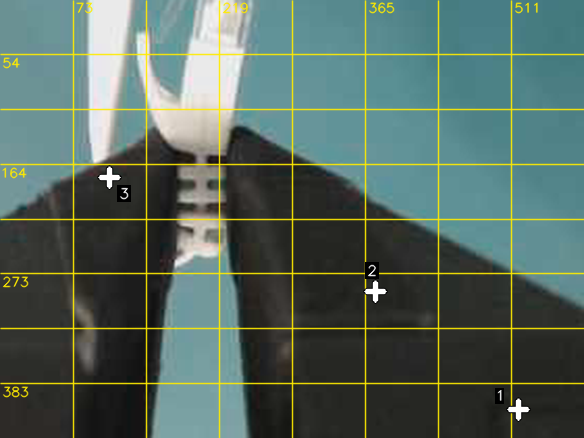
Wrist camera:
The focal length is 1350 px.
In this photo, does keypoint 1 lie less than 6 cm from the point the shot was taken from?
No
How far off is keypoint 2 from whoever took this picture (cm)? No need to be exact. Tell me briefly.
Somewhere near 10 cm.
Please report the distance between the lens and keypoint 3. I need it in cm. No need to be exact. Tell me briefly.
Close to 13 cm.
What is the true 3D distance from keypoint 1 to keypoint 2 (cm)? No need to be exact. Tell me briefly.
Best guess: 2 cm.
